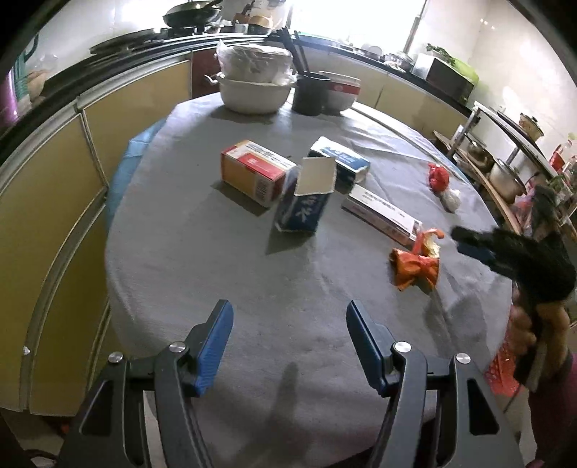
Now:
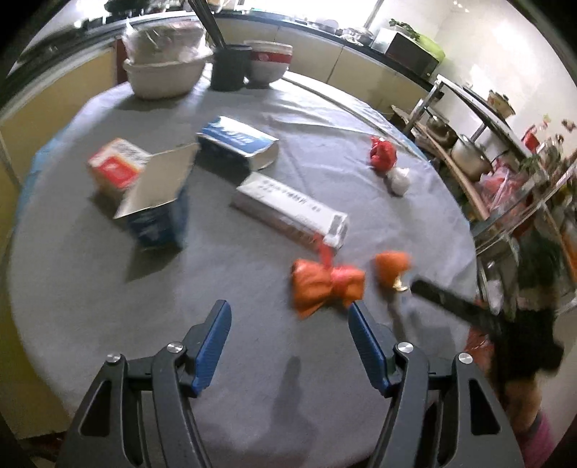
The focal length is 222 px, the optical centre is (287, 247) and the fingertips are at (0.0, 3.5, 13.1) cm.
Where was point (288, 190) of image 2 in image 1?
[382, 200]
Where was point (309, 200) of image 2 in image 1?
[396, 209]
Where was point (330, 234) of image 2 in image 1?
[413, 233]
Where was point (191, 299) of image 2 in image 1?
[324, 272]
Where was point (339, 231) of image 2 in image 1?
[418, 232]
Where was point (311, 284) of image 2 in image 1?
[408, 263]
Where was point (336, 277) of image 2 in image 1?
[422, 260]
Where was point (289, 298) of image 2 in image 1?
[390, 275]
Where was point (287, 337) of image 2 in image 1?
[391, 303]
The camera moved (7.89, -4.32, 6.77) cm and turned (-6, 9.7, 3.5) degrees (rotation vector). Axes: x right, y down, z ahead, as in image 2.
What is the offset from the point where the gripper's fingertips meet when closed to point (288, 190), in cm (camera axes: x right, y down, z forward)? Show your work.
In image 1: (382, 200)
Lens distortion: too large to triangulate
Estimated depth: about 23.4 cm
Right of the camera = (x - centre x) * depth / focal length = (288 - 287) * 23.4 / 222 = 0.1 cm
Down from the camera = (y - centre y) * depth / focal length = (190 - 247) * 23.4 / 222 = -6.0 cm
Offset = (right, down, depth) - fingertips = (0.1, -6.0, 23.4) - (0.0, 3.5, 13.1) = (0.1, -9.5, 10.3) cm
Between the fingers? no
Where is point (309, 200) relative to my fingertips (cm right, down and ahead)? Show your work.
In image 1: (396, 209)
Lens distortion: too large to triangulate
Estimated depth: about 23.5 cm
Right of the camera = (x - centre x) * depth / focal length = (309 - 287) * 23.5 / 222 = 2.3 cm
Down from the camera = (y - centre y) * depth / focal length = (200 - 247) * 23.5 / 222 = -5.0 cm
Offset = (right, down, depth) - fingertips = (2.3, -5.0, 23.5) - (0.0, 3.5, 13.1) = (2.3, -8.5, 10.4) cm
Between the fingers? no
